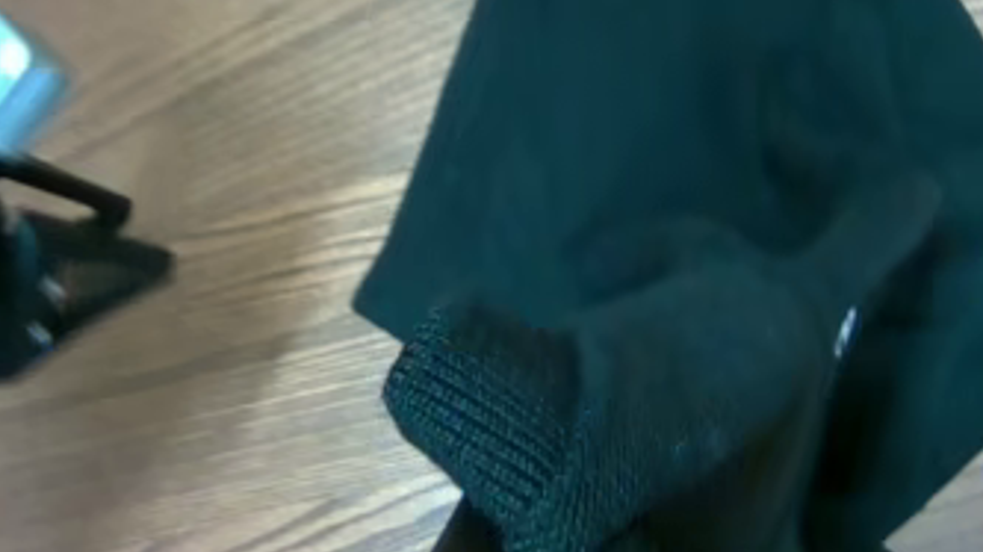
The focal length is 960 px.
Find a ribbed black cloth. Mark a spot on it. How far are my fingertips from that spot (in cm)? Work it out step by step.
Where the fingertips would meet: pixel (544, 521), depth ≈ 9.5 cm
Ribbed black cloth: pixel (727, 190), depth ≈ 48.2 cm
Forward = object depth − fingertip depth = 48.2 − 9.5 = 38.7 cm
Right of the fingertips ≈ 9.1 cm
Down from the fingertips ≈ -2.4 cm
Total distance = √(forward² + right² + down²) = √(38.7² + 9.1² + (-2.4)²) = 39.8 cm
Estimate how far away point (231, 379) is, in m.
0.528
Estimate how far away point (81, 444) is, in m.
0.541
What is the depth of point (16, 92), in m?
0.332
